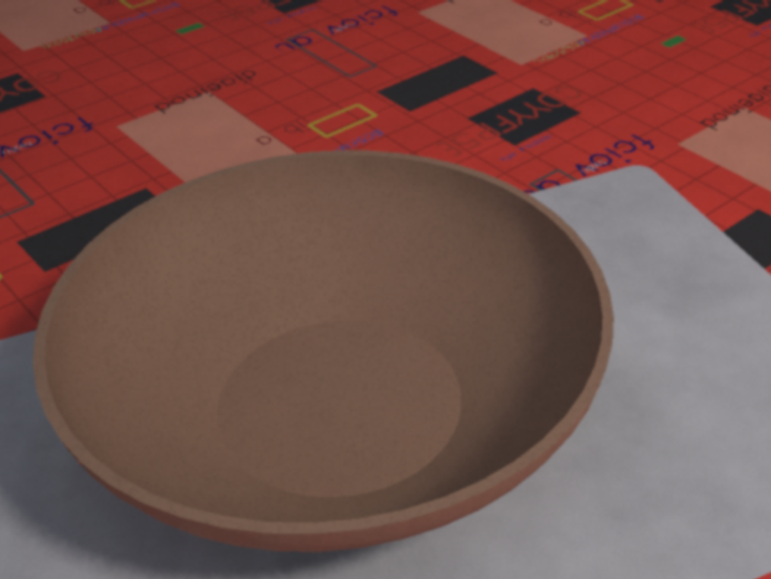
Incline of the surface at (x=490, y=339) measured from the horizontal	33 degrees
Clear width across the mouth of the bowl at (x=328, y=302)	24.3cm
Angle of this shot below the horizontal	40 degrees
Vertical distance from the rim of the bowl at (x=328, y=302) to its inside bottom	6.4cm
